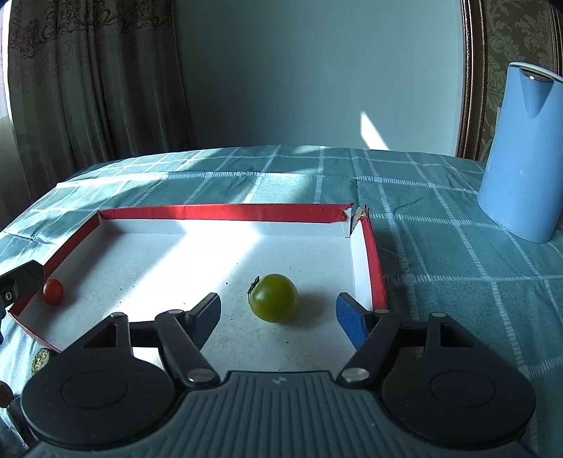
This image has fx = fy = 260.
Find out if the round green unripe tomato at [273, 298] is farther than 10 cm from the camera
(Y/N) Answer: Y
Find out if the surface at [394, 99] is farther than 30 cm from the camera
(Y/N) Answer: Y
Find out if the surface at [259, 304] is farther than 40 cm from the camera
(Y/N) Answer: N
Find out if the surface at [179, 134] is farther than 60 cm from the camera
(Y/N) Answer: Y
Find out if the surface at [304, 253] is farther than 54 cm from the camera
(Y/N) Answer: N
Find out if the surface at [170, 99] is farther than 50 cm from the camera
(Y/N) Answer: Y
